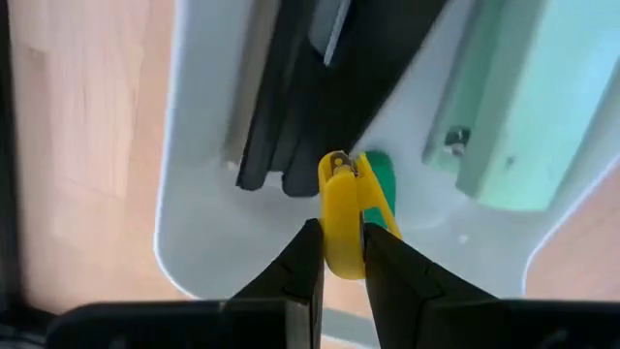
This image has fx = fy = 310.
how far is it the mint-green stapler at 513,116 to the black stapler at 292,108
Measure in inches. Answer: ~3.1 inches.
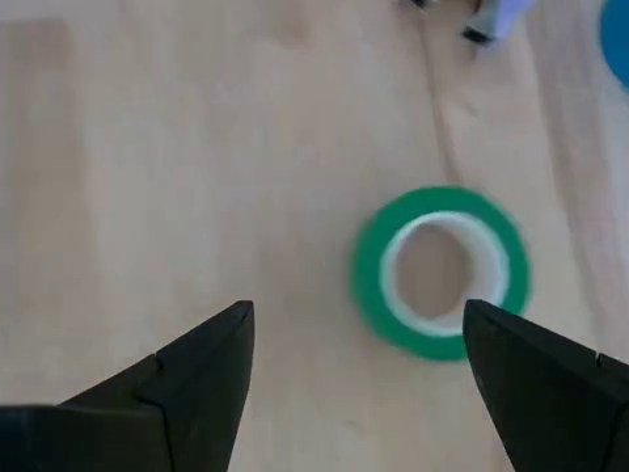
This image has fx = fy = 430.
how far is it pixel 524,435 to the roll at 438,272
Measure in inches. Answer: ~3.6 inches.
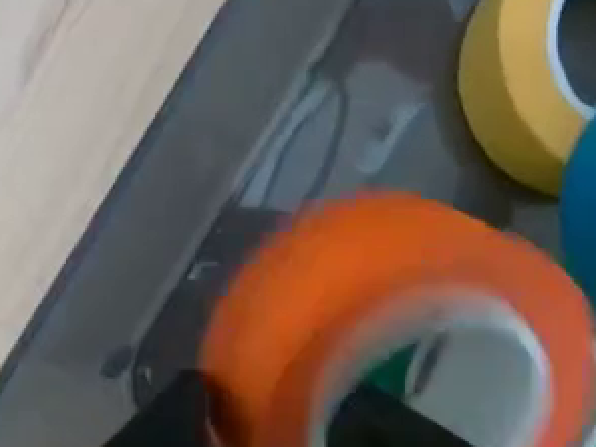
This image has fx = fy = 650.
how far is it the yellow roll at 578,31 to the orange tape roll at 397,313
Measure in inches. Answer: ~4.1 inches.
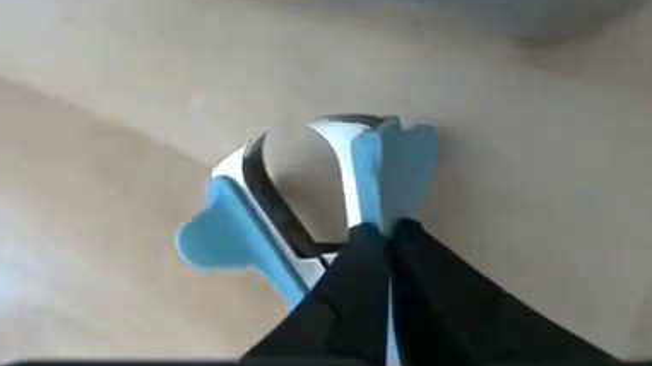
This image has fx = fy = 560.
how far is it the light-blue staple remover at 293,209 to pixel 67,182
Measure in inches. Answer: ~4.0 inches.
